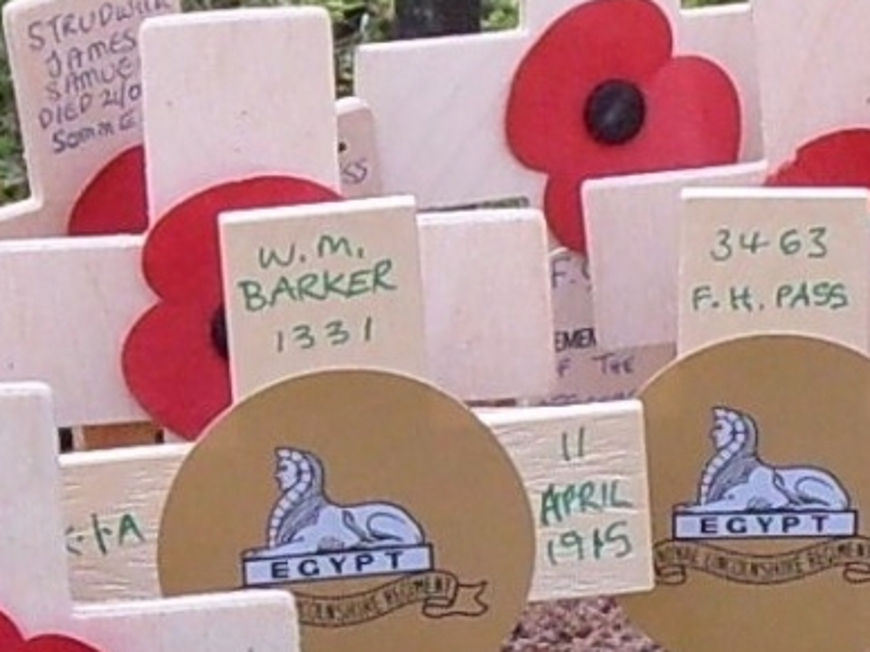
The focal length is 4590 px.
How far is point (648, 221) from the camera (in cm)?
63.0
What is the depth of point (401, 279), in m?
0.540
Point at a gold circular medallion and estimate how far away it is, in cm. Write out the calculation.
Pixel: (360, 536)
Endpoints: (207, 432), (504, 639)
Apparent size = √((504 − 207)² + (639 − 432)²) = 362 px
Real size ≈ 4.3 cm
Distance = focal length × real size / apparent size = 4590 × 4.3 / 362 = 54.5 cm
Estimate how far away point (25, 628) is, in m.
0.515
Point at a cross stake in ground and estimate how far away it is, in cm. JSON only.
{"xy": [410, 502], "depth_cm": 53.9}
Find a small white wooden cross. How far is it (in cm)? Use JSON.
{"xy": [558, 502], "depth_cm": 54.8}
